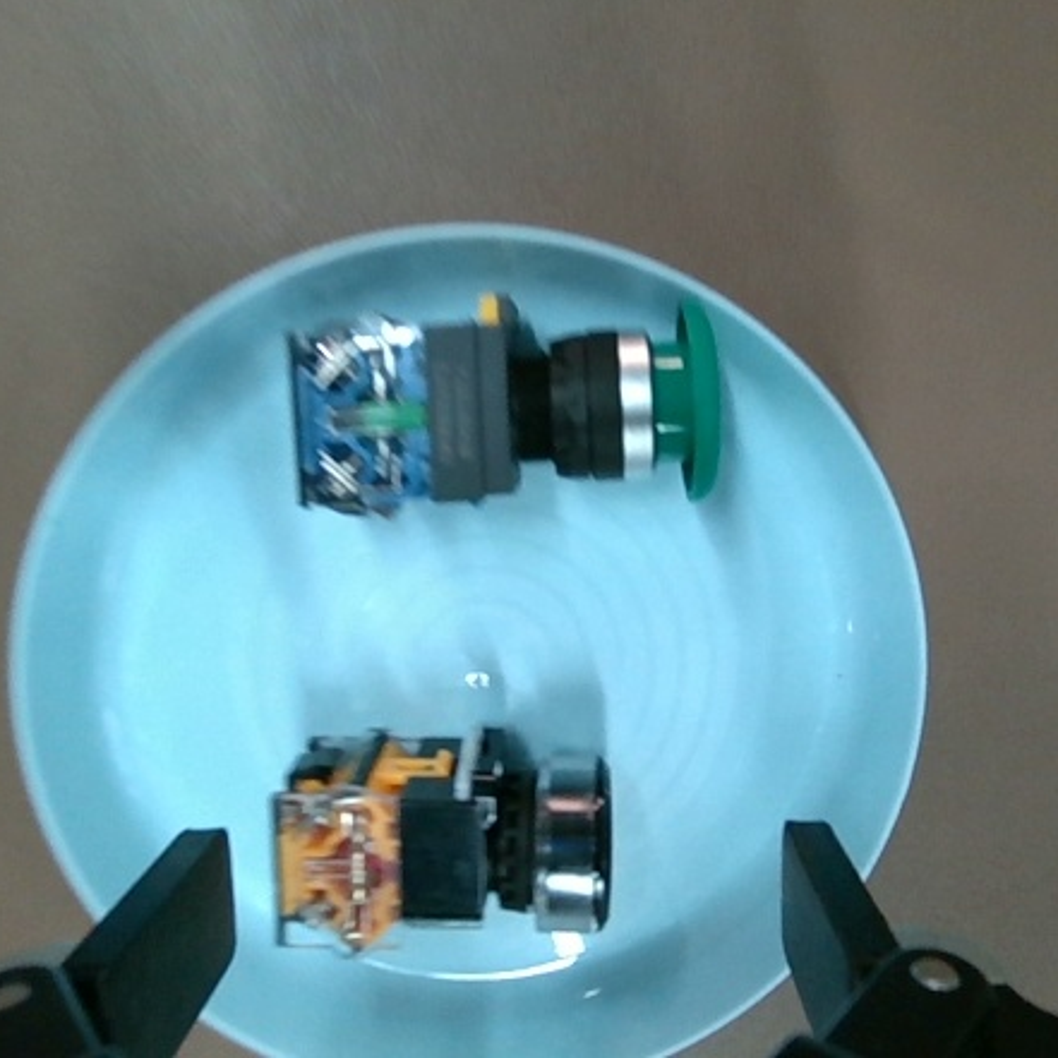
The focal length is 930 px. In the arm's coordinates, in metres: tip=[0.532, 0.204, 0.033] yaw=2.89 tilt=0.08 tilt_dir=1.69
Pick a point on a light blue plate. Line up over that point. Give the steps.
Light blue plate: pixel (759, 651)
Going straight down, the gripper lands at: (517, 769)
Offset right in the picture ≈ 0.054 m
Offset up in the picture ≈ 0.018 m
Picture right, in the arm's axes = (cos(yaw), sin(yaw)) = (cos(2.89), sin(2.89)) = (-0.969, 0.249)
Picture up, in the arm's axes = (-sin(yaw), cos(yaw)) = (-0.249, -0.969)
Move = offset right · picture right + offset up · picture up = 0.054 · (-0.969, 0.249) + 0.018 · (-0.249, -0.969) = (-0.057, -0.004) m
Target = tip + move = (0.532, 0.204) + (-0.057, -0.004) = (0.475, 0.200) m
Length of the move = √((-0.057)² + (-0.004)²) = 0.057 m
Lined up to begin with (within 0.02 m)? 0.057 ≥ 0.02, so no
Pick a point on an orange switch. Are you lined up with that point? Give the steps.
Orange switch: pixel (435, 843)
Going straight down, the gripper lands at: (517, 769)
Offset right in the picture ≈ -0.016 m
Offset up in the picture ≈ -0.008 m
Picture right, in the arm's axes = (cos(yaw), sin(yaw)) = (cos(2.89), sin(2.89)) = (-0.969, 0.249)
Picture up, in the arm's axes = (-sin(yaw), cos(yaw)) = (-0.249, -0.969)
Move = offset right · picture right + offset up · picture up = -0.016 · (-0.969, 0.249) + (-0.008) · (-0.249, -0.969) = (0.017, 0.004) m
Target = tip + move = (0.532, 0.204) + (0.017, 0.004) = (0.549, 0.208) m
Length of the move = √(0.017² + 0.004²) = 0.017 m
Lined up (within 0.02 m)? 0.017 < 0.02, so yes
